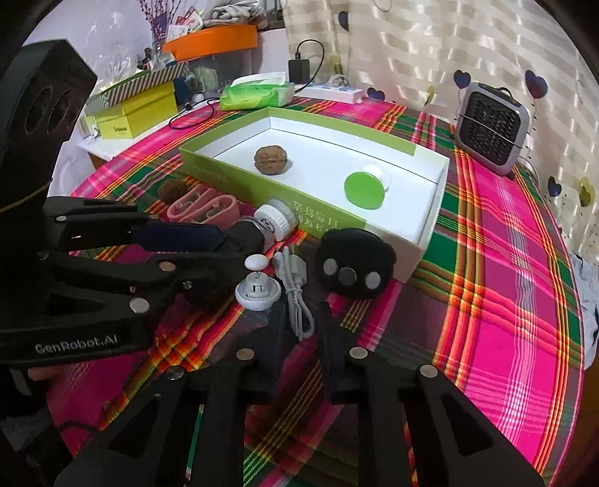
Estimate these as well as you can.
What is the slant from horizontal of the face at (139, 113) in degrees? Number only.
87

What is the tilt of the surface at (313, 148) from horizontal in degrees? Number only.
1

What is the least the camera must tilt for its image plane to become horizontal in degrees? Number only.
41

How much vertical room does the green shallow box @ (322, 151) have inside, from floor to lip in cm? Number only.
3.4

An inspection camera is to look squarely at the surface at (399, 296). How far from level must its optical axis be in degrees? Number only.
90

